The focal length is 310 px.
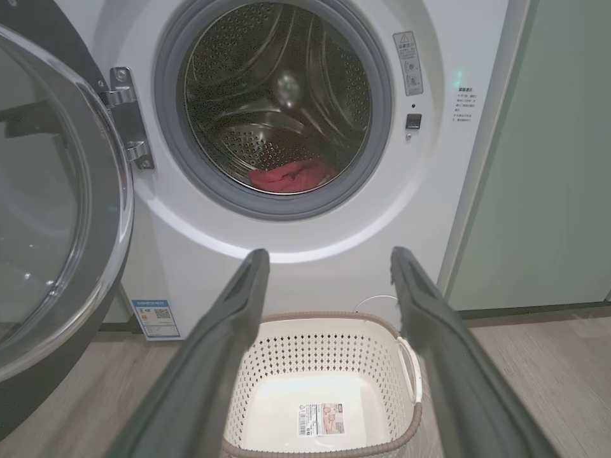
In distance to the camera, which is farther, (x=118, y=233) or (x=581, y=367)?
(x=581, y=367)

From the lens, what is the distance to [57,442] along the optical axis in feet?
1.89

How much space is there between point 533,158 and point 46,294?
668 millimetres

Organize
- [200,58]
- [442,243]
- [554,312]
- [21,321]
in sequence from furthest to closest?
[554,312], [442,243], [200,58], [21,321]

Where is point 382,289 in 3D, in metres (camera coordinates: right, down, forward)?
(0.153, 0.119, 0.613)

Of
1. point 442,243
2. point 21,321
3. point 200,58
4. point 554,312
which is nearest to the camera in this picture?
point 21,321

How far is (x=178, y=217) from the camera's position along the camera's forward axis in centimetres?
54.2

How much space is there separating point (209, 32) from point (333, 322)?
0.49m

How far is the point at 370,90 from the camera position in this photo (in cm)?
42.6

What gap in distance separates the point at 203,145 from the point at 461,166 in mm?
401

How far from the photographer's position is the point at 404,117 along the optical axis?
44.5 centimetres

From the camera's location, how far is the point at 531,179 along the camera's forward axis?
19.21 inches

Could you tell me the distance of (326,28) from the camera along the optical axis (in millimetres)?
388

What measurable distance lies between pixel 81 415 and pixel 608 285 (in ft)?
3.73

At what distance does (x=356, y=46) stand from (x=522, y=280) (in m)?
0.57

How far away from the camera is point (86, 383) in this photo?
0.68 m

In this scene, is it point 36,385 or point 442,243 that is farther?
point 442,243

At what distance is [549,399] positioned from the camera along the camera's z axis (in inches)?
22.22

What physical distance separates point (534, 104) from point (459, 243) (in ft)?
0.88

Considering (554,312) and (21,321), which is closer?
(21,321)

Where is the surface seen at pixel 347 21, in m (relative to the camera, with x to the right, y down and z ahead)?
(0.052, -0.263, 0.379)

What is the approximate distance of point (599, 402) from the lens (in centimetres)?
54.8

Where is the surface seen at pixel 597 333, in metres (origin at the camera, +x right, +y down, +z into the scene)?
(0.718, 0.262, 0.689)
